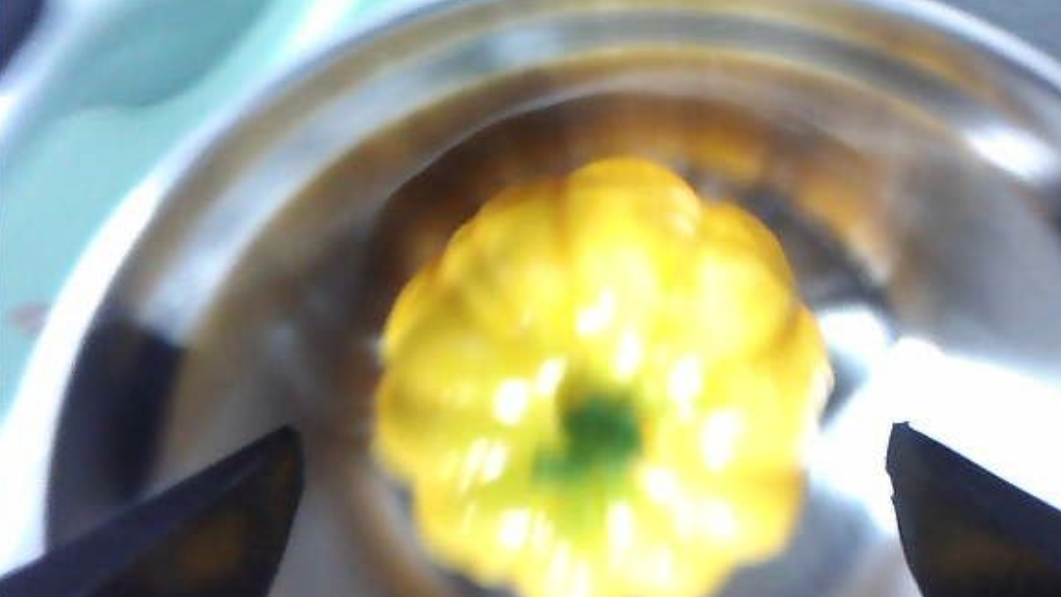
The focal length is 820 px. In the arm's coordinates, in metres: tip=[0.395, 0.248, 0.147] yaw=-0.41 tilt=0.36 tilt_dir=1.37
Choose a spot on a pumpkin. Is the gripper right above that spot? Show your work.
Pumpkin: at (607, 390)
Going straight down, the gripper lands at: (602, 441)
Gap right in the picture ≈ 0.001 m
Gap up in the picture ≈ 0.008 m
Picture right, in the arm's axes = (cos(yaw), sin(yaw)) = (cos(-0.41), sin(-0.41)) = (0.917, -0.399)
Picture up, in the arm's axes = (-sin(yaw), cos(yaw)) = (0.399, 0.917)
Move = gap right · picture right + gap up · picture up = 0.001 · (0.917, -0.399) + 0.008 · (0.399, 0.917) = (0.004, 0.007) m
Target = tip + move = (0.395, 0.248) + (0.004, 0.007) = (0.399, 0.255) m
Distance to move = √(0.004² + 0.007²) = 0.008 m
Lined up (within 0.02 m)? 0.008 < 0.02, so yes
